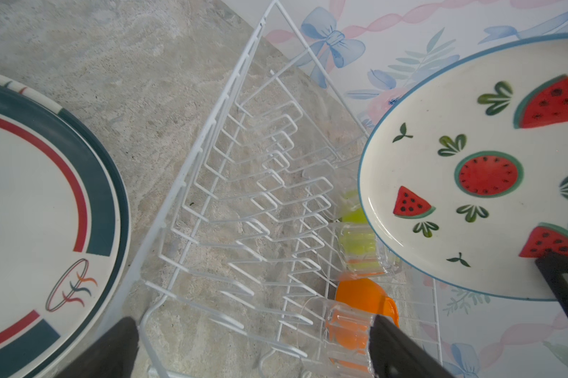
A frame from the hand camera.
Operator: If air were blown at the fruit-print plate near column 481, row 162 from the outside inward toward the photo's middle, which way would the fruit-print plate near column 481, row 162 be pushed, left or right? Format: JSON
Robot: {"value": "left"}
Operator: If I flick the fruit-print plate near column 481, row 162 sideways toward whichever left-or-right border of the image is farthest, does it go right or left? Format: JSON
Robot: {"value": "left"}
